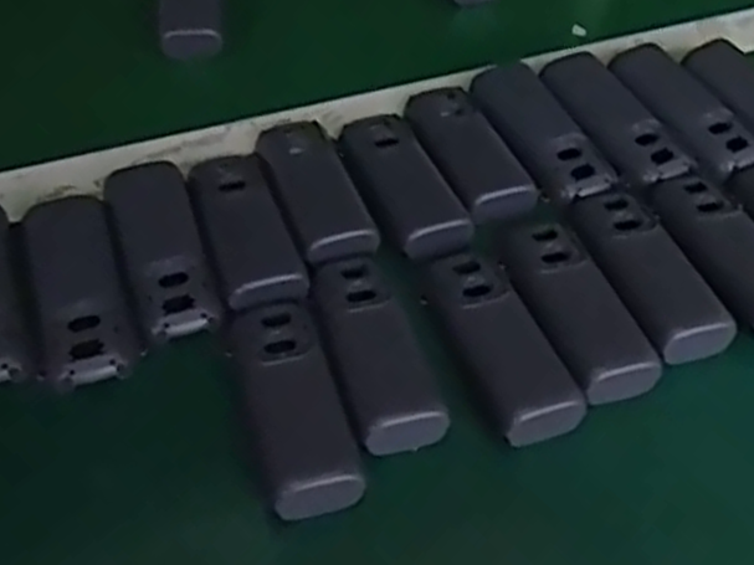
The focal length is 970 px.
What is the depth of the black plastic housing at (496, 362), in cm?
46.0
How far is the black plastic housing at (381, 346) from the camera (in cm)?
45.2
